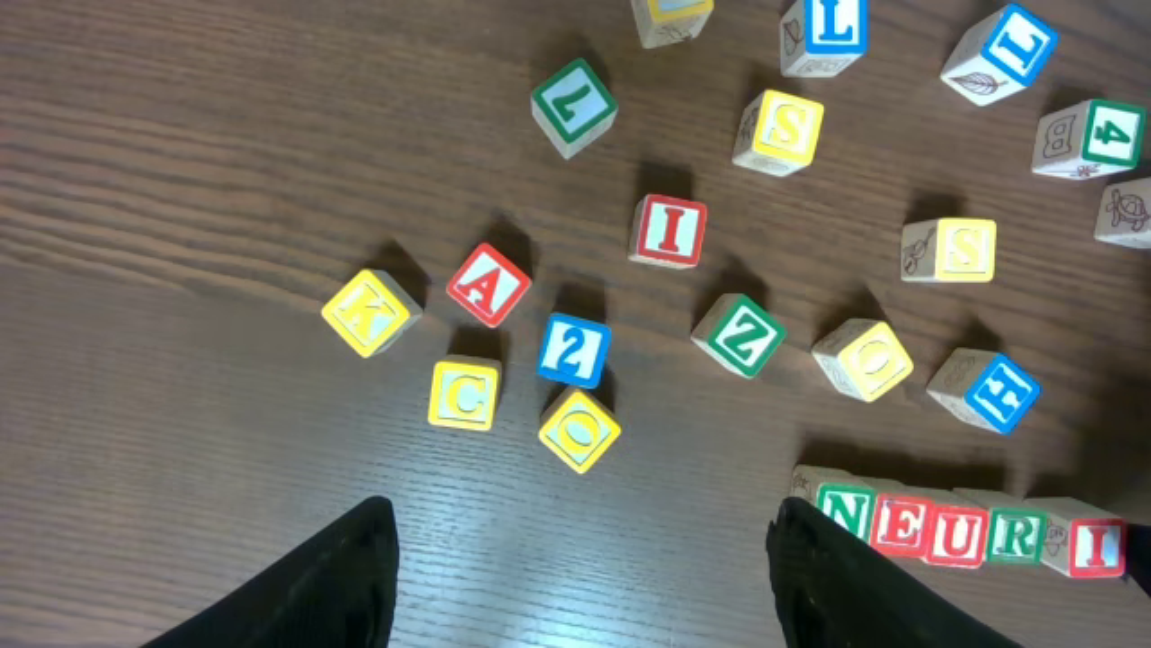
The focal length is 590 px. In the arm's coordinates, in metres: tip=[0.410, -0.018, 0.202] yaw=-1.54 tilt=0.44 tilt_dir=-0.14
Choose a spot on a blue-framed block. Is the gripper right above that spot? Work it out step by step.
Blue-framed block: pixel (565, 371)
Where the gripper would land: (546, 380)
Error right in the image ≈ 0.008 m
Error up in the image ≈ 0.008 m
Image right, in the arm's axes = (cos(yaw), sin(yaw)) = (cos(-1.54), sin(-1.54)) = (0.031, -1.000)
Image up, in the arm's axes = (-sin(yaw), cos(yaw)) = (1.000, 0.031)
Move = error right × image right + error up × image up = 0.008 × (0.031, -1.000) + 0.008 × (1.000, 0.031) = (0.008, -0.008) m
Target = tip + move = (0.410, -0.018) + (0.008, -0.008) = (0.418, -0.026) m
Length of the move = √(0.008² + (-0.008)²) = 0.011 m
Lined up (within 0.02 m)? 0.011 < 0.02, so yes
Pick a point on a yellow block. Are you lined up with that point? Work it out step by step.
Yellow block: pixel (581, 429)
Where the gripper would land: (546, 380)
Error right in the image ≈ 0.016 m
Error up in the image ≈ -0.020 m
Image right, in the arm's axes = (cos(yaw), sin(yaw)) = (cos(-1.54), sin(-1.54)) = (0.031, -1.000)
Image up, in the arm's axes = (-sin(yaw), cos(yaw)) = (1.000, 0.031)
Move = error right × image right + error up × image up = 0.016 × (0.031, -1.000) + (-0.020) × (1.000, 0.031) = (-0.020, -0.017) m
Target = tip + move = (0.410, -0.018) + (-0.020, -0.017) = (0.390, -0.035) m
Length of the move = √((-0.020)² + (-0.017)²) = 0.026 m
Lined up (within 0.02 m)? 0.026 ≥ 0.02, so no
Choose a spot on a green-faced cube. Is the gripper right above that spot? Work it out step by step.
Green-faced cube: pixel (738, 333)
Where the gripper would land: (546, 380)
Error right in the image ≈ 0.091 m
Error up in the image ≈ 0.026 m
Image right, in the arm's axes = (cos(yaw), sin(yaw)) = (cos(-1.54), sin(-1.54)) = (0.031, -1.000)
Image up, in the arm's axes = (-sin(yaw), cos(yaw)) = (1.000, 0.031)
Move = error right × image right + error up × image up = 0.091 × (0.031, -1.000) + 0.026 × (1.000, 0.031) = (0.029, -0.090) m
Target = tip + move = (0.410, -0.018) + (0.029, -0.090) = (0.439, -0.108) m
Length of the move = √(0.029² + (-0.090)²) = 0.095 m
Lined up (within 0.02 m)? 0.095 ≥ 0.02, so no
